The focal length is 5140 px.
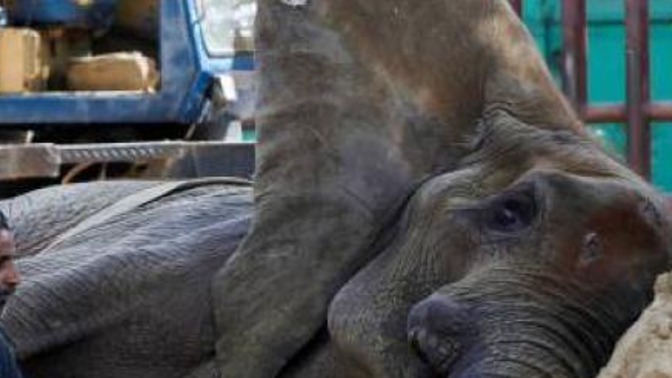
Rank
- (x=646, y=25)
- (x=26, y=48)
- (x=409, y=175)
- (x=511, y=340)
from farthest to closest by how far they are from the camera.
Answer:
(x=646, y=25)
(x=26, y=48)
(x=409, y=175)
(x=511, y=340)

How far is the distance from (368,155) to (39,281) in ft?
4.30

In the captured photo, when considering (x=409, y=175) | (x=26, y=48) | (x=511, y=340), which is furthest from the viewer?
(x=26, y=48)

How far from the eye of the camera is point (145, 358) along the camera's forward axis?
1721 cm

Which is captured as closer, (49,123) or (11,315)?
(11,315)

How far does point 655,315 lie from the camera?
12594 mm

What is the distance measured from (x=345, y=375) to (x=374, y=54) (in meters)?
1.61

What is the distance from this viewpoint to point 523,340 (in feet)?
47.4

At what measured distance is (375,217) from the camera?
16.9 m

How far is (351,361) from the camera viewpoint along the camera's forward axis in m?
15.9

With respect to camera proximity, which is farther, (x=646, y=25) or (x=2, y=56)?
(x=646, y=25)

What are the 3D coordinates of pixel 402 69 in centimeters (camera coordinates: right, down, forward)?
(22, -40, 1729)

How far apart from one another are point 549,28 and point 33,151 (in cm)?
978

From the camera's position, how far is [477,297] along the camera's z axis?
1499 centimetres

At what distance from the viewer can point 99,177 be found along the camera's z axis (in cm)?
2518

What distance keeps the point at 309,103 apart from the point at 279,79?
0.22 m

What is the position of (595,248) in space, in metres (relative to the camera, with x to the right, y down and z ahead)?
(0.76, 0.17, 15.04)

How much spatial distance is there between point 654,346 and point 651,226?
280 cm

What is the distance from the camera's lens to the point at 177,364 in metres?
17.1

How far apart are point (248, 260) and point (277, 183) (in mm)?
353

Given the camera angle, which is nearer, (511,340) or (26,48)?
(511,340)

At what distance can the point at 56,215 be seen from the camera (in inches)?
792

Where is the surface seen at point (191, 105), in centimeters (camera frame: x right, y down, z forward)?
(-72, -42, 2551)
